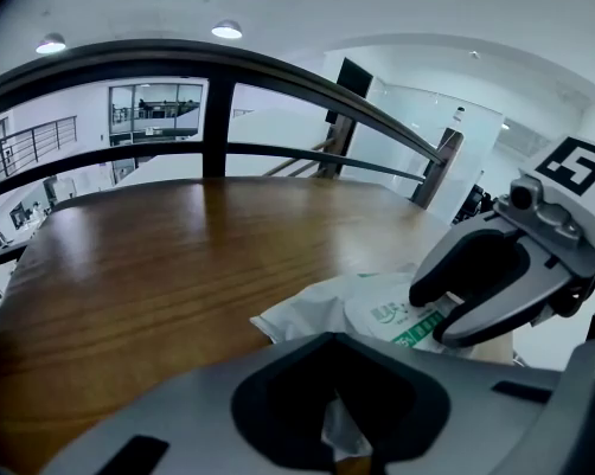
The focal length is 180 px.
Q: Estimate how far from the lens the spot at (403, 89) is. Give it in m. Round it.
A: Approximately 2.76 meters
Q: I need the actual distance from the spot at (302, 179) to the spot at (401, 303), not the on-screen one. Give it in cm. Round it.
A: Approximately 43 centimeters
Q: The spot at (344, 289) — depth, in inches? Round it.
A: Approximately 5 inches
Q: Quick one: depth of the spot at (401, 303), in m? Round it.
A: Approximately 0.12 meters
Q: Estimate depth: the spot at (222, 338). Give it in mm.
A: Approximately 125 millimeters
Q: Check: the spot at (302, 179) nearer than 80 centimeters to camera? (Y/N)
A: Y
